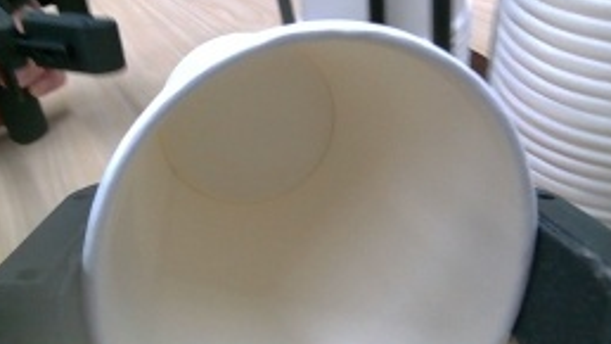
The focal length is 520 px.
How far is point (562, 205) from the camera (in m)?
0.087
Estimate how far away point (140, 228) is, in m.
0.096
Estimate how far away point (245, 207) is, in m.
0.151
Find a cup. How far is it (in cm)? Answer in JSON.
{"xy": [309, 238], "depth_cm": 13.3}
